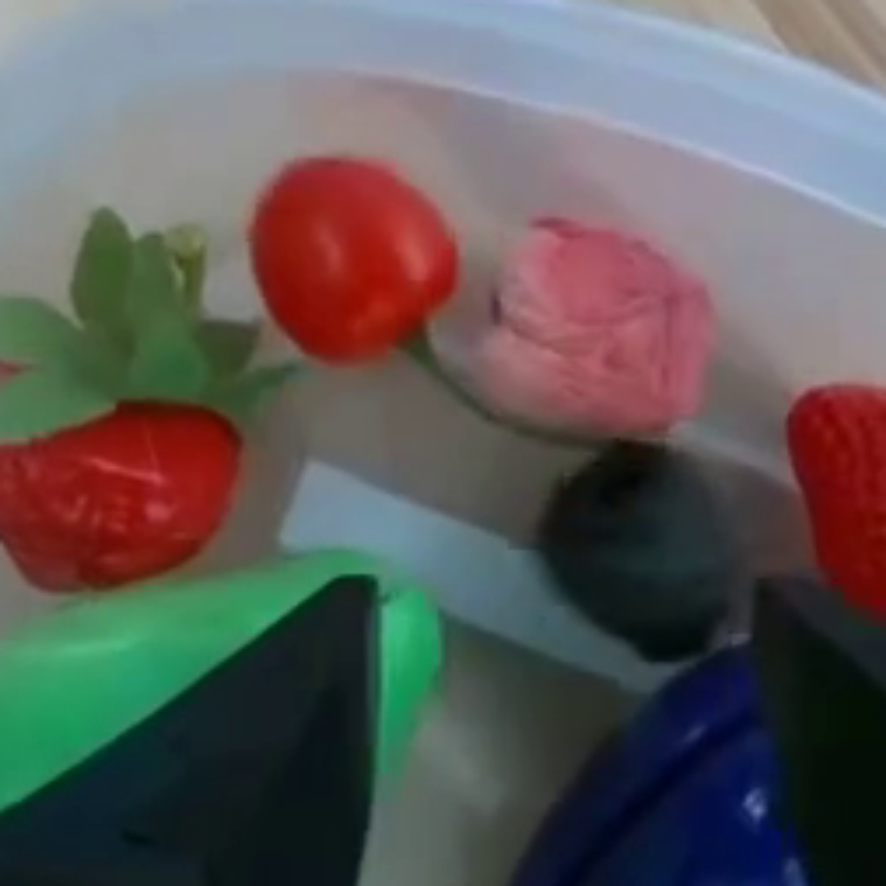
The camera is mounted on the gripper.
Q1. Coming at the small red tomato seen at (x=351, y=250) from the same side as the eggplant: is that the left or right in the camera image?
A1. right

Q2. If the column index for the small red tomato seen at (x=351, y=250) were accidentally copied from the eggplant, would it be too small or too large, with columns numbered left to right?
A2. too large

